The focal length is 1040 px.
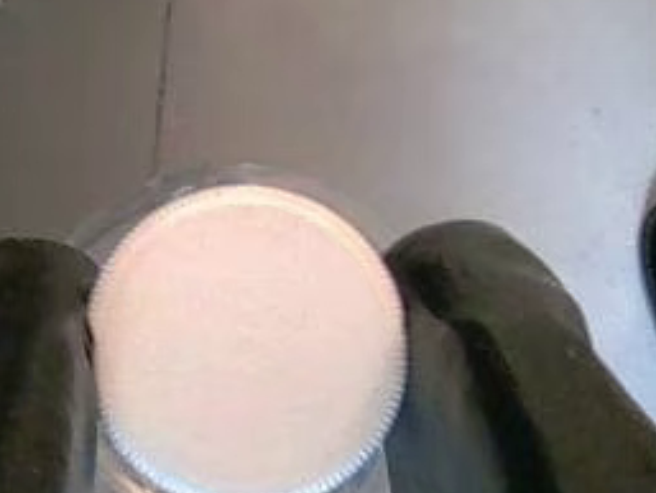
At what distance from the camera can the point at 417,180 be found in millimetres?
609

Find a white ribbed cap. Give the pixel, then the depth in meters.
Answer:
[246,343], 0.091 meters

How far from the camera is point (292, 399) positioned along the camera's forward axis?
0.296ft

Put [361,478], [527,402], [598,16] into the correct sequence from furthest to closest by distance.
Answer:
[598,16] > [361,478] > [527,402]

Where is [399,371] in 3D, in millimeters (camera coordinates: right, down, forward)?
(6, 11, 91)

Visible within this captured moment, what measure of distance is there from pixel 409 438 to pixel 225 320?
1.9 cm

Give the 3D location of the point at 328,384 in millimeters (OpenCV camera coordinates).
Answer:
(0, 12, 90)

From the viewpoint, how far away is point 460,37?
59.6 centimetres

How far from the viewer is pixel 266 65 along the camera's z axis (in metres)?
0.604

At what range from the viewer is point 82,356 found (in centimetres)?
8.6

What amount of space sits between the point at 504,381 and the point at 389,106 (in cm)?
53.5

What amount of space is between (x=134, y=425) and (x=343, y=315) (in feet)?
0.068

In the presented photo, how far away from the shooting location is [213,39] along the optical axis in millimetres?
604

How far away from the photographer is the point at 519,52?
596 millimetres

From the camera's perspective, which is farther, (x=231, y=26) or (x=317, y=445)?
(x=231, y=26)

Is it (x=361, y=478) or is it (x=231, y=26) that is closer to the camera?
(x=361, y=478)

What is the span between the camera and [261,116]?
608 mm
